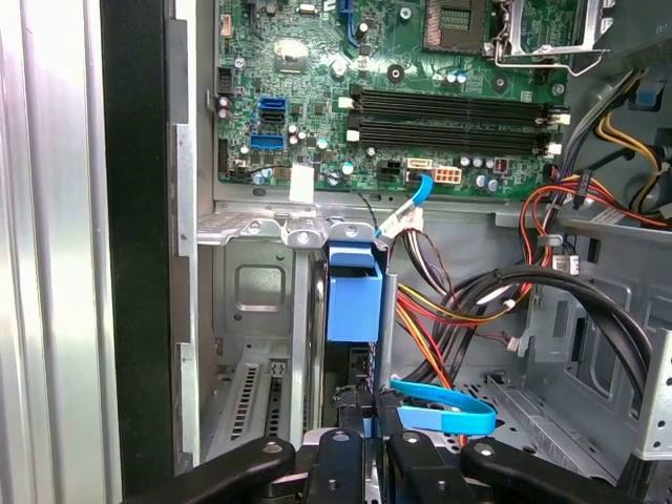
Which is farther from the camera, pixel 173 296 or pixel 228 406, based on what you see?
pixel 228 406

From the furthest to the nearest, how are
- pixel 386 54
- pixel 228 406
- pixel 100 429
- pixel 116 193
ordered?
1. pixel 100 429
2. pixel 386 54
3. pixel 228 406
4. pixel 116 193

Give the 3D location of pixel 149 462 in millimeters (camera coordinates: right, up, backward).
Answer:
(-69, -76, -152)

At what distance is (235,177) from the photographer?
29.0cm

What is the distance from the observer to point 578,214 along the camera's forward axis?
292 mm

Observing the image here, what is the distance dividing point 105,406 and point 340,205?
0.247 metres

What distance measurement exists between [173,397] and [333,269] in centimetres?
7.5

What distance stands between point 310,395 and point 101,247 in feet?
0.720

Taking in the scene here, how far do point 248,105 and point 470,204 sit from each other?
0.179 metres

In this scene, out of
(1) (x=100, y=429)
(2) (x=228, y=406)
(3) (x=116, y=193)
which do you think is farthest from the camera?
(1) (x=100, y=429)

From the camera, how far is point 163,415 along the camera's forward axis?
149mm

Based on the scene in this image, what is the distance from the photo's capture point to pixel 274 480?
4.03 inches

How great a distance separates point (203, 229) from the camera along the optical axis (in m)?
0.176

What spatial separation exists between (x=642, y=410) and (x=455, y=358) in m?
0.157

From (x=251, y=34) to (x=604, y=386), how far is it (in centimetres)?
34.9

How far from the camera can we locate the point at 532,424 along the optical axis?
27.4 cm

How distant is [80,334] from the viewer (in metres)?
0.317

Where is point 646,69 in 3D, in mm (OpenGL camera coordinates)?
(214, 129, -283)

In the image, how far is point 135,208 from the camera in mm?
135

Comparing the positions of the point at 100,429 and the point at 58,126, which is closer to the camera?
the point at 58,126

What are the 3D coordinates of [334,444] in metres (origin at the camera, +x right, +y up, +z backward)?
(0.000, -0.050, -0.109)

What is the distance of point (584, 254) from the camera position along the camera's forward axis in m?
0.281

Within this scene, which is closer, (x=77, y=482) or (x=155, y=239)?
(x=155, y=239)
